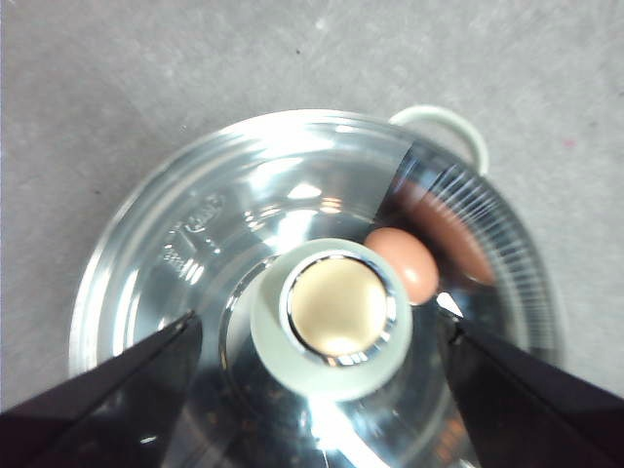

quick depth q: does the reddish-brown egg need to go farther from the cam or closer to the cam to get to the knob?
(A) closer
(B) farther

A

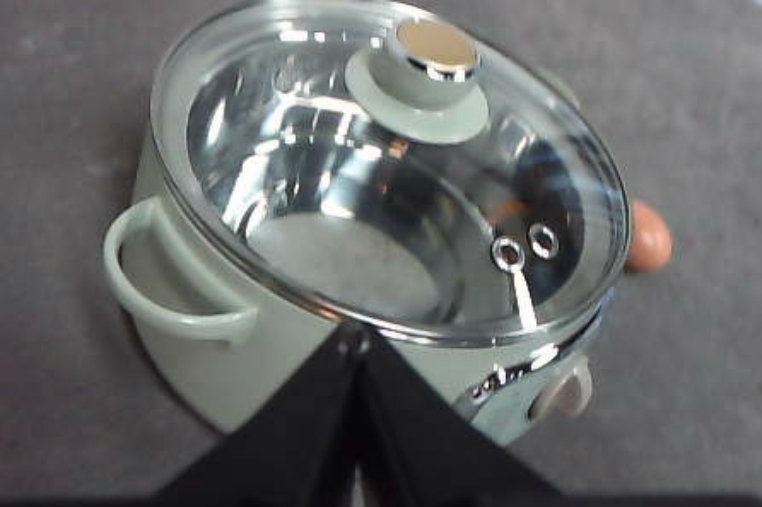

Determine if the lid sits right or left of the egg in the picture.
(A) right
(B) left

B

